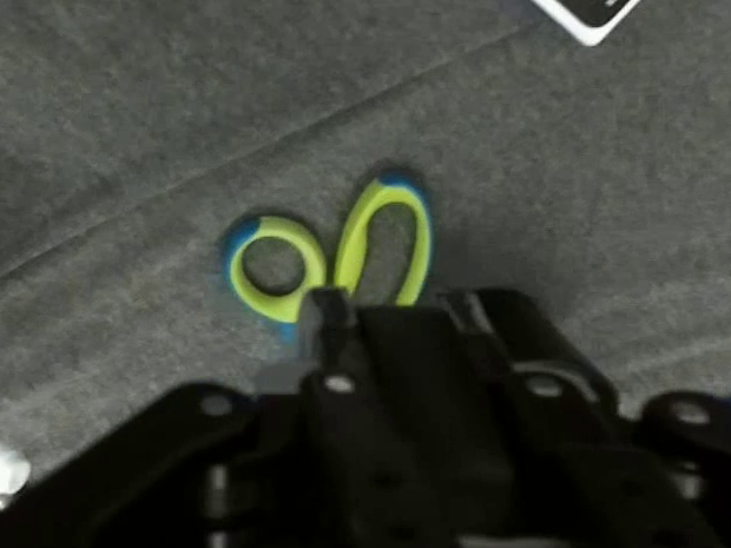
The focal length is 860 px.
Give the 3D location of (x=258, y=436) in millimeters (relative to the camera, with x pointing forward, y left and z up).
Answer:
(122, 15, -23)

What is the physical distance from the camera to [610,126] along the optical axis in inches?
14.19

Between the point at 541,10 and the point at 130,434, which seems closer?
the point at 130,434

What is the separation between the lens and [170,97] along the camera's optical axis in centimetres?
32.6

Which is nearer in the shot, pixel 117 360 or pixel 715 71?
pixel 715 71

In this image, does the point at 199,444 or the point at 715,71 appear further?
the point at 715,71

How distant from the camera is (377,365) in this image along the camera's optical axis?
13.6cm

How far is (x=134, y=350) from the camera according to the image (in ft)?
1.27

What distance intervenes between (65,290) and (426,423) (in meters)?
0.28

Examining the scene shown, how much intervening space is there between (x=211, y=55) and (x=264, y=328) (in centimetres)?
12.8

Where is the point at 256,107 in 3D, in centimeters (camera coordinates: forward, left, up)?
(33.4, 4.3, 6.5)

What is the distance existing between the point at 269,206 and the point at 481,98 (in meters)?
0.09

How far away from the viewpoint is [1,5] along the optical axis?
0.30 meters

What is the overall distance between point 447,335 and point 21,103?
0.24 metres

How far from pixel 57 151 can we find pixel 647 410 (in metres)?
0.27

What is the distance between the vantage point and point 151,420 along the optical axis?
0.373ft

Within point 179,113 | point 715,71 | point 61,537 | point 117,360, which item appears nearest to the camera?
point 61,537

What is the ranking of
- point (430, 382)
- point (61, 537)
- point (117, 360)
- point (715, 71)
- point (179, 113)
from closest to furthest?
point (61, 537) < point (430, 382) < point (179, 113) < point (715, 71) < point (117, 360)

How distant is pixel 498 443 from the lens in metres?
0.12

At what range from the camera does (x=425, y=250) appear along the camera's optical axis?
36.9 cm

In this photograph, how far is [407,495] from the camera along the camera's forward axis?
0.317 ft

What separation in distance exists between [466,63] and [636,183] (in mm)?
93

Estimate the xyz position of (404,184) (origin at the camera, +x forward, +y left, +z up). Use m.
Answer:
(0.352, -0.015, 0.036)
